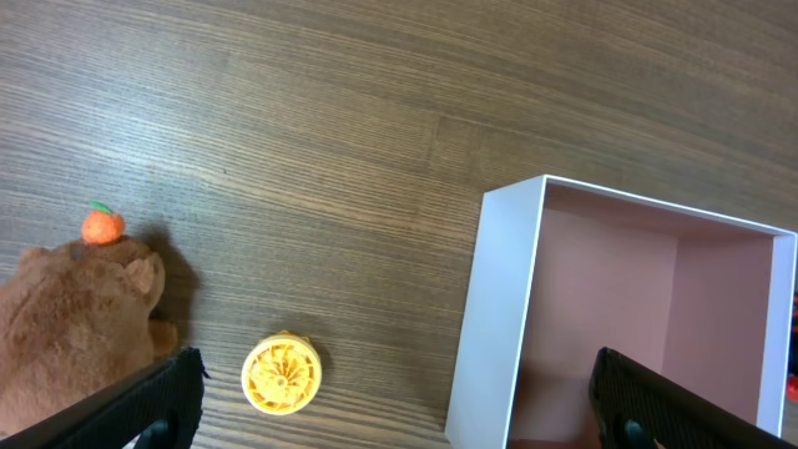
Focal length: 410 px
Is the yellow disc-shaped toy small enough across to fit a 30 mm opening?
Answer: nope
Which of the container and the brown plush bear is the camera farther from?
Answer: the container
